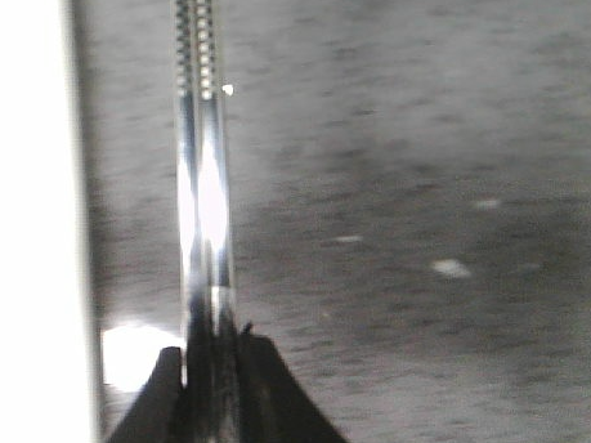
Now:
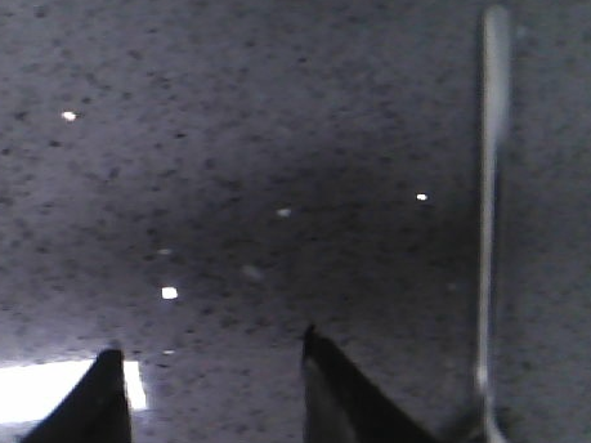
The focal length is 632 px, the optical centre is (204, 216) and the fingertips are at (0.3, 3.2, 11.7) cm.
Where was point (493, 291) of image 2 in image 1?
out of view
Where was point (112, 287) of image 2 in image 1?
[295, 273]
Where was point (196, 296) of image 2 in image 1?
[386, 290]
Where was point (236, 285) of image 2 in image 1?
[430, 281]
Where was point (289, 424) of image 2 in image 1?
[494, 439]
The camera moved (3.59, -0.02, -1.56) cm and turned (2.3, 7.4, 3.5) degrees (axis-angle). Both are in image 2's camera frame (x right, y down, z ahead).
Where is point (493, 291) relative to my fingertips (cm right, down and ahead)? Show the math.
Match in image 1: out of view, so can't triangulate
Depth by eye ≈ 21.6 cm
Right of the camera = (x - centre x) * depth / focal length = (493 - 204) * 21.6 / 632 = 9.9 cm
Down from the camera = (y - centre y) * depth / focal length = (291 - 216) * 21.6 / 632 = 2.6 cm
From the fingertips = (right, down, depth) - fingertips = (9.9, 2.6, 21.6) - (0.3, 3.2, 11.7) = (9.6, -0.6, 9.9) cm
If I closed now, would that point be between the fingertips? no
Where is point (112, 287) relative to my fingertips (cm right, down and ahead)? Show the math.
Match in image 1: (295, 273)
Lens distortion: small
With the camera's turn undone = (295, 273) rotated by (-2.3, -7.4, -3.5) degrees = (217, 295)
Disparity in x = 217 - 112 = 105 px
Pixels from centre = 217 - 204 = 13 px
Depth = (focal length * move right - pixels from centre * move ahead) / disparity = (632 * 3.59 - 13 * (-1.56)) / 105 = (2268.88 - (-20.28)) / 105 = 2289.16 / 105 = 21.8 cm
Right of the camera = (x - centre x) * depth / focal length = (112 - 204) * 21.8 / 632 = -3.2 cm
Down from the camera = (y - centre y) * depth / focal length = (287 - 216) * 21.8 / 632 = 2.4 cm
From the fingertips = (right, down, depth) - fingertips = (-3.2, 2.4, 21.8) - (0.3, 3.2, 11.7) = (-3.5, -0.8, 10.1) cm
If I closed now, would that point be between the fingertips? no
